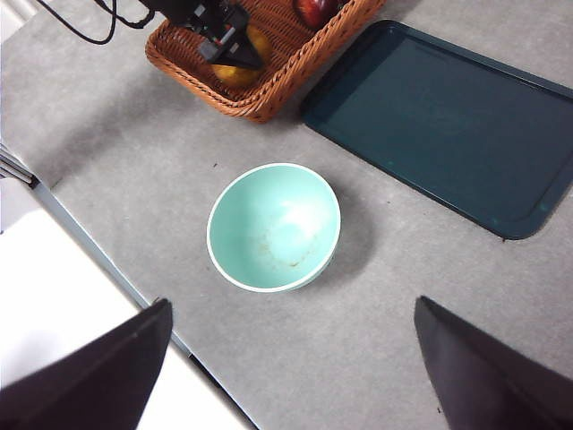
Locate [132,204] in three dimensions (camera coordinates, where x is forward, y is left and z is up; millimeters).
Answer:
(460, 183, 10)

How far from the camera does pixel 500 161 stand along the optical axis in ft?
1.226

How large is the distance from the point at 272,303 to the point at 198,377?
0.092 metres

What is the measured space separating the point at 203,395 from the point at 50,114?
0.440m

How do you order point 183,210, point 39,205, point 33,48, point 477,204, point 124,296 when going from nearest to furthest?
1. point 477,204
2. point 124,296
3. point 183,210
4. point 39,205
5. point 33,48

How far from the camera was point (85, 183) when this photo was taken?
0.490m

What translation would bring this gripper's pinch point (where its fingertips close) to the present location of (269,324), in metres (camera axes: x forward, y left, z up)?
(0.245, 0.023, -0.072)

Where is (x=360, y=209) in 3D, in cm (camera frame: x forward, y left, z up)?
(39.3, -6.5, 0.4)

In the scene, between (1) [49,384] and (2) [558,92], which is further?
(2) [558,92]

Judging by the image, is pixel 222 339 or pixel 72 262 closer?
pixel 222 339

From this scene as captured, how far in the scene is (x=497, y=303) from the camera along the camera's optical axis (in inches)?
12.98

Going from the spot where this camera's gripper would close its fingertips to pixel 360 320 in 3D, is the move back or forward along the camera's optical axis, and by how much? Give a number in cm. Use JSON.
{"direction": "forward", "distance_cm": 22.7}

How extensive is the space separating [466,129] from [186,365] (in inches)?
13.63

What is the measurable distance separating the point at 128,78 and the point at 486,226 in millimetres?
480

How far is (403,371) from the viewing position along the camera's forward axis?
326 mm

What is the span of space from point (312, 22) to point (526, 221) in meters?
0.304

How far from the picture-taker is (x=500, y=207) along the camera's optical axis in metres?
0.356

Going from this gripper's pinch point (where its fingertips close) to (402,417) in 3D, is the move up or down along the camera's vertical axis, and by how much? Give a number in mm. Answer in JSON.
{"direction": "down", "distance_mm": 128}

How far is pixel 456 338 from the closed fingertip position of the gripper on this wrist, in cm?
4.6

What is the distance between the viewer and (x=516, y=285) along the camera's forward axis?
1.088ft

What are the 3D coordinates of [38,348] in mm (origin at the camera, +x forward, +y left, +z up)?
(409, 258, -137)

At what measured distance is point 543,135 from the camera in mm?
374

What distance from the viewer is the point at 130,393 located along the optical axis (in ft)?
0.318

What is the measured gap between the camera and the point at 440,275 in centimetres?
34.9

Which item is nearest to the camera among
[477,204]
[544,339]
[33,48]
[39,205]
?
[544,339]

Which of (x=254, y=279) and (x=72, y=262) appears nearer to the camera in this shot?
(x=254, y=279)

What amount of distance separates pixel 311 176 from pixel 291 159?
0.253ft
